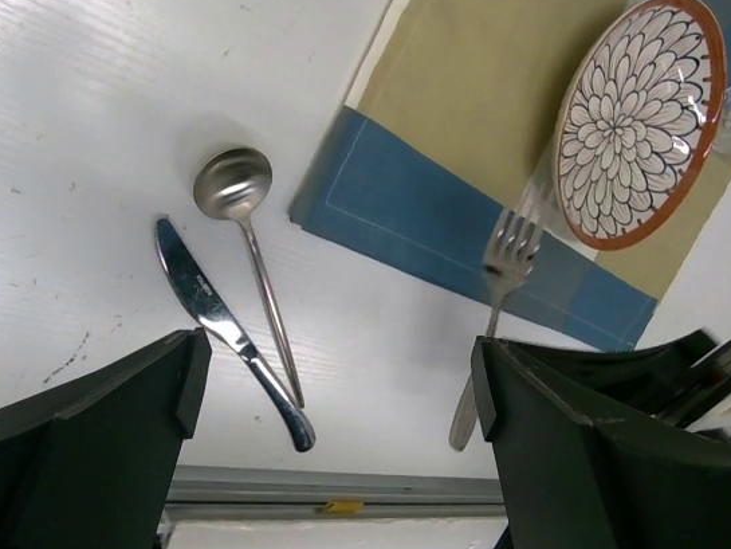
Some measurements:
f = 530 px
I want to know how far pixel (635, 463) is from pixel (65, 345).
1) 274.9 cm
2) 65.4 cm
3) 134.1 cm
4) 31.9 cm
4

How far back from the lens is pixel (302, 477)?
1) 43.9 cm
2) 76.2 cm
1

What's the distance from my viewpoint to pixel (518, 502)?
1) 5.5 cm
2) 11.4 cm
2

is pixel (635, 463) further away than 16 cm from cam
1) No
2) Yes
1

